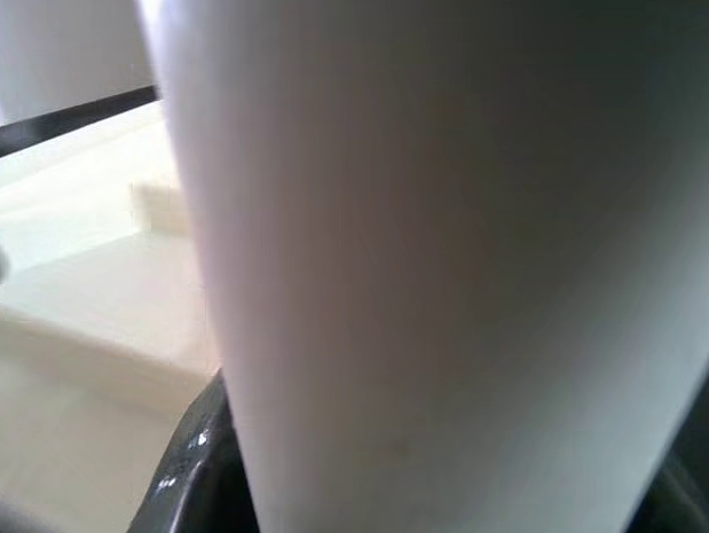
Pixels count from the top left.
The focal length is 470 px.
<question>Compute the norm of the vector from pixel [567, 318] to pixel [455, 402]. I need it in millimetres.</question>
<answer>16</answer>
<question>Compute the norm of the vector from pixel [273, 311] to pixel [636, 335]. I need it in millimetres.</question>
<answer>41</answer>
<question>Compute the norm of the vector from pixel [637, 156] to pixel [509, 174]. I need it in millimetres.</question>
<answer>12</answer>
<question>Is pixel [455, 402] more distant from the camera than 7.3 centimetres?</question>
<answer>No.</answer>
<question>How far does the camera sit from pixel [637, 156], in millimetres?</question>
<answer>41</answer>
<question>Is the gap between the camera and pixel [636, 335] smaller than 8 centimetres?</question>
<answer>Yes.</answer>
